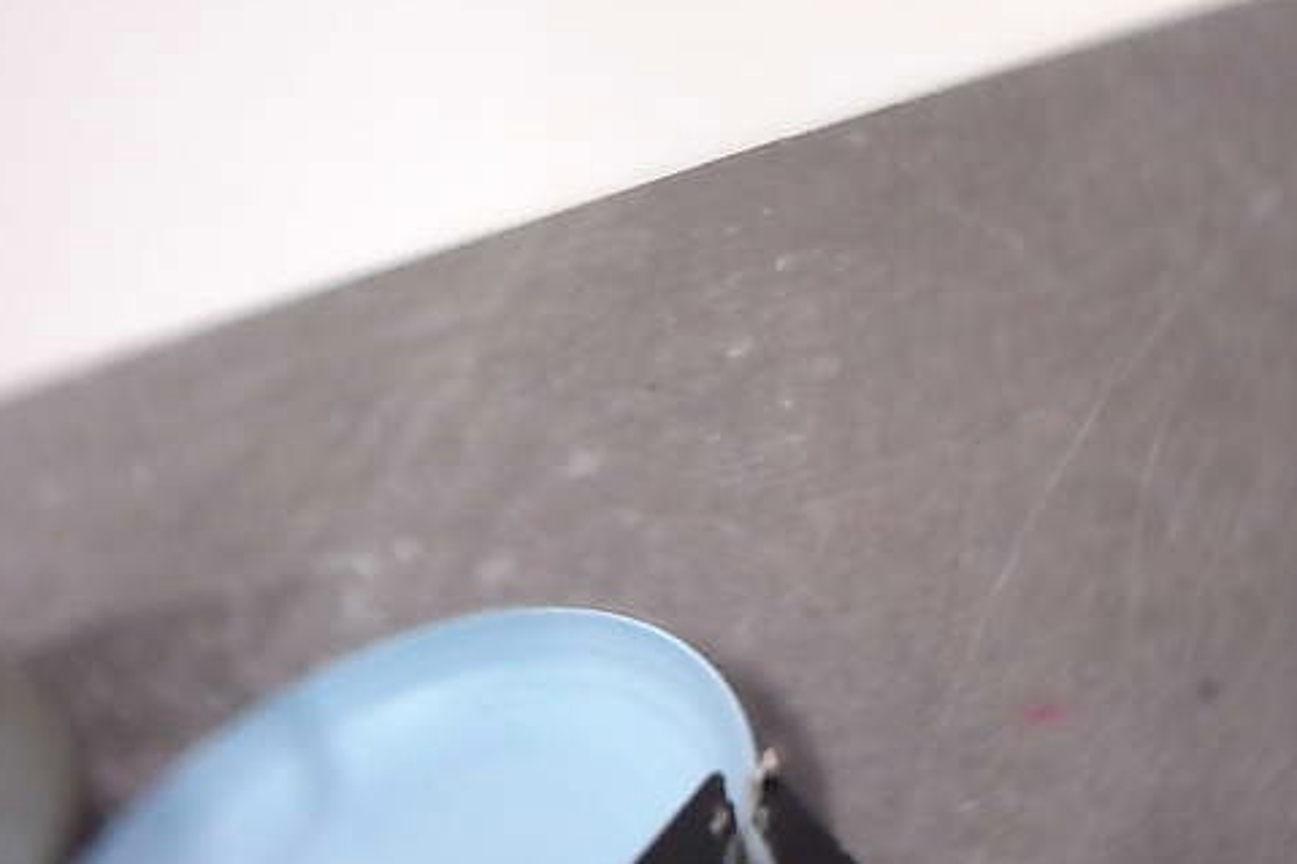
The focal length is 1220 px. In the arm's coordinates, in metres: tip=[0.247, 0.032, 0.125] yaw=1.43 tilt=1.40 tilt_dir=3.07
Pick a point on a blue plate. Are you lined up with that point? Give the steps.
Blue plate: pixel (385, 838)
Going straight down, the gripper lands: below the picture
Error right in the picture ≈ -0.142 m
Error up in the picture ≈ 0.146 m
Picture right, in the arm's axes = (cos(yaw), sin(yaw)) = (cos(1.43), sin(1.43)) = (0.140, 0.990)
Picture up, in the arm's axes = (-sin(yaw), cos(yaw)) = (-0.990, 0.140)
Move = error right * picture right + error up * picture up = -0.142 * (0.140, 0.990) + 0.146 * (-0.990, 0.140) = (-0.164, -0.120) m
Target = tip + move = (0.247, 0.032) + (-0.164, -0.120) = (0.083, -0.088) m
Length of the move = sqrt((-0.164)^2 + (-0.120)^2) = 0.203 m
Lined up (within 0.02 m)? 0.203 >= 0.02, so no
